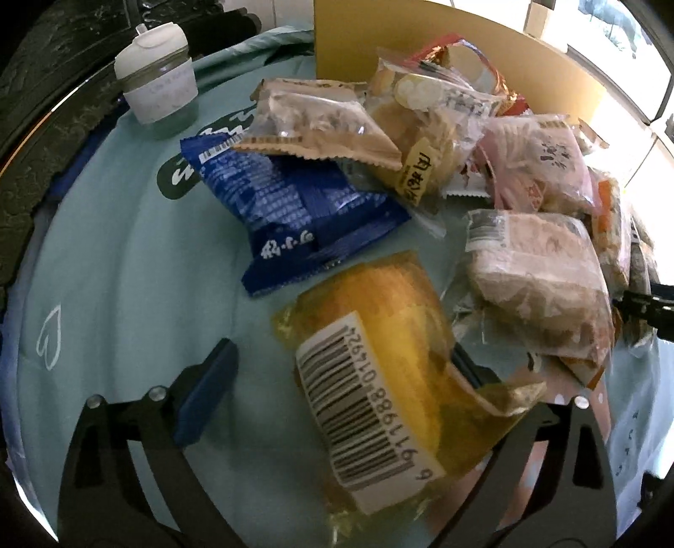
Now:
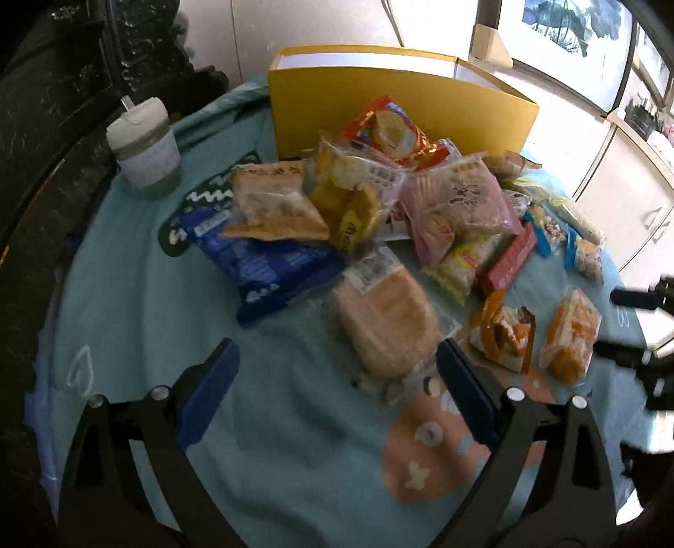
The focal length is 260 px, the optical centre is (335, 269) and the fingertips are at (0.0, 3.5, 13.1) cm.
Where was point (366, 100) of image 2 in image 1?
[430, 37]
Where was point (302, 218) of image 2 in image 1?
[362, 134]
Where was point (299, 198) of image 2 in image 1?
[357, 109]
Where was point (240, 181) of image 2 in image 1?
[270, 87]
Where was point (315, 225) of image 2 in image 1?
[382, 146]
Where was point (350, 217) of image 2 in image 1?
[422, 147]
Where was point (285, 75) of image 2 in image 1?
out of view
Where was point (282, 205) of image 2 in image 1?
[332, 115]
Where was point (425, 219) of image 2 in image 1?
[508, 175]
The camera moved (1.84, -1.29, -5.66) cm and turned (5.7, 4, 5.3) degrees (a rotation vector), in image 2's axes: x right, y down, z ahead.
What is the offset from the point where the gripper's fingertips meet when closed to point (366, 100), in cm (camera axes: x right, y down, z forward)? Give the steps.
In image 1: (430, 37)
Lens distortion: too large to triangulate
Depth ≈ 21.0 cm
Right of the camera ≈ 2.9 cm
Down from the camera ≈ -16.2 cm
Offset = (right, down, depth) - fingertips = (2.9, -16.2, 21.0) - (0.0, 3.5, 13.1) = (2.9, -19.7, 7.9) cm
Would the fingertips close on that exact spot? no
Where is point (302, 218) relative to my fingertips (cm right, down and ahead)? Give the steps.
In image 1: (362, 134)
Lens distortion: too large to triangulate
Depth ≈ 15.3 cm
Right of the camera = (x - centre x) · depth / focal length = (302 - 335) · 15.3 / 260 = -1.9 cm
Down from the camera = (y - centre y) · depth / focal length = (218 - 269) · 15.3 / 260 = -3.0 cm
Offset = (right, down, depth) - fingertips = (-1.9, -3.0, 15.3) - (0.0, 3.5, 13.1) = (-1.9, -6.5, 2.2) cm
Would the fingertips close on that exact spot? no
